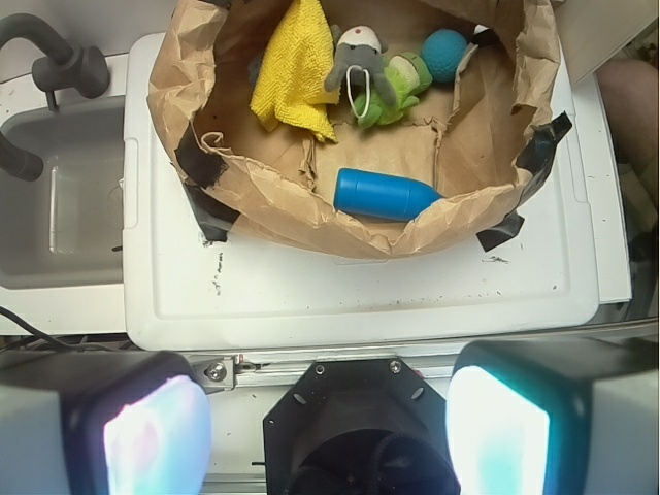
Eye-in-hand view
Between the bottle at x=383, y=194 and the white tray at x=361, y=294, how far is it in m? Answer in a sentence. As the crow flies, the white tray at x=361, y=294 to the bottle at x=383, y=194 is 0.085 m.
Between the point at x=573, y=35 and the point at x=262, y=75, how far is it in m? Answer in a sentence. As the crow flies, the point at x=262, y=75 to the point at x=573, y=35 is 0.274 m.
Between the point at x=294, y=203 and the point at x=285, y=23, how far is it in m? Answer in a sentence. As the crow flies, the point at x=285, y=23 to the point at x=294, y=203 is 0.167 m.
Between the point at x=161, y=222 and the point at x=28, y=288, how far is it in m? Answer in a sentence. As the crow flies, the point at x=28, y=288 to the point at x=161, y=222 is 0.169 m.
